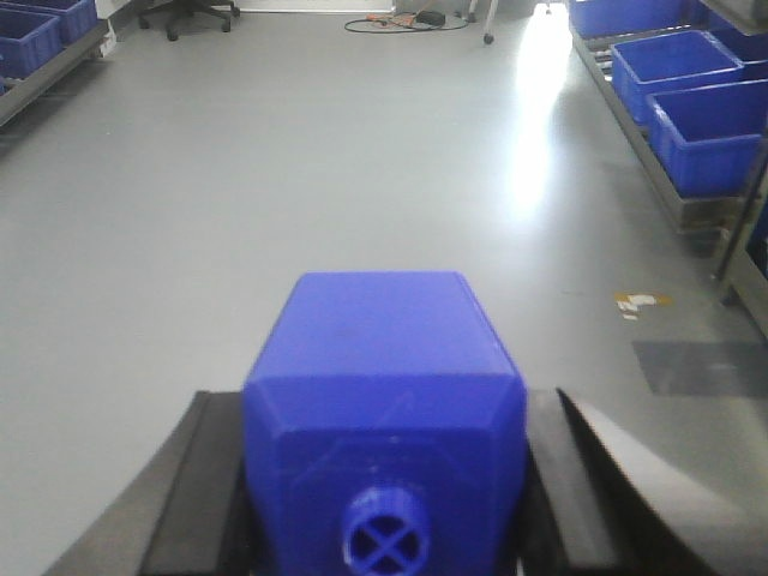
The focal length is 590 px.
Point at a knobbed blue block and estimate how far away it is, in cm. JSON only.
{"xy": [385, 390], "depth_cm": 8.3}
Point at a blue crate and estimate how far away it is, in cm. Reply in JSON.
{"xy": [689, 59], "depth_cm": 219.1}
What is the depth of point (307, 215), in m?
1.999
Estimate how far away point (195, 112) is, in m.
2.703
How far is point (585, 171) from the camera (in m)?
2.189
